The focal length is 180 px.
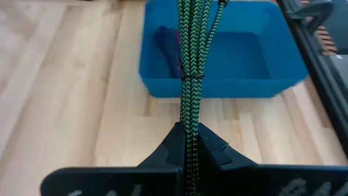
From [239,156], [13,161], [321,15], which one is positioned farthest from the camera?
[321,15]

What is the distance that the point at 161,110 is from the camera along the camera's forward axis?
304 millimetres

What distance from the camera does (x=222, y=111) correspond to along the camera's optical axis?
0.306 metres

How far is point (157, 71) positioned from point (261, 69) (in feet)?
0.673

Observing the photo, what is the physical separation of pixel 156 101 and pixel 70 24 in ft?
0.922

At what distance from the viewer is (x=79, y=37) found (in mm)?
379

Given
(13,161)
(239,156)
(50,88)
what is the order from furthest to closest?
(50,88), (13,161), (239,156)

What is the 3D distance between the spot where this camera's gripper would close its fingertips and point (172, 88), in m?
0.179

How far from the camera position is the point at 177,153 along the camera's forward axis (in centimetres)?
6.8

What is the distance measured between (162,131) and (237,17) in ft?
0.960

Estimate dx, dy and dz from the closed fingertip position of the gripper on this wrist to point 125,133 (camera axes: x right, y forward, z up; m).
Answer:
(-0.087, 0.175, -0.036)

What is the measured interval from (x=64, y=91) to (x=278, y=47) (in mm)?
401

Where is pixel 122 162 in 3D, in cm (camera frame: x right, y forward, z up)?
(-7.6, 26.3, -9.5)

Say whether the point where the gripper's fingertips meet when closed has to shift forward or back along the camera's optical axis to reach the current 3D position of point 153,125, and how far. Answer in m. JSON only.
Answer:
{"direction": "forward", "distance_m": 0.183}

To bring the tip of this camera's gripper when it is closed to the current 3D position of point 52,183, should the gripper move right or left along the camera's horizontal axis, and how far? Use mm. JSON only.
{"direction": "left", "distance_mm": 35}

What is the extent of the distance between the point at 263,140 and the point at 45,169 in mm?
338

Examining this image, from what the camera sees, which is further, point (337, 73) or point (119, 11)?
point (119, 11)

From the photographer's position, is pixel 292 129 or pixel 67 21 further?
pixel 67 21

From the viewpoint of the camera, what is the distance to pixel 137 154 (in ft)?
0.885

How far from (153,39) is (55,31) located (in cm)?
22.2

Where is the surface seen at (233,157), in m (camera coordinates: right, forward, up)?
(0.022, 0.065, -0.021)

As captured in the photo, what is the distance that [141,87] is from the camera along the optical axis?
0.325 meters

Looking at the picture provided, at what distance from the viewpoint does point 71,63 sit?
347 millimetres

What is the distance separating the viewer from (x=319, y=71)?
33.3 centimetres

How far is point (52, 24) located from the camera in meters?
0.396

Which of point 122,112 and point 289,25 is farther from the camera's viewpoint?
point 289,25

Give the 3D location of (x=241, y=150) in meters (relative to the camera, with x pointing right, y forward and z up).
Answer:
(0.109, 0.276, -0.081)
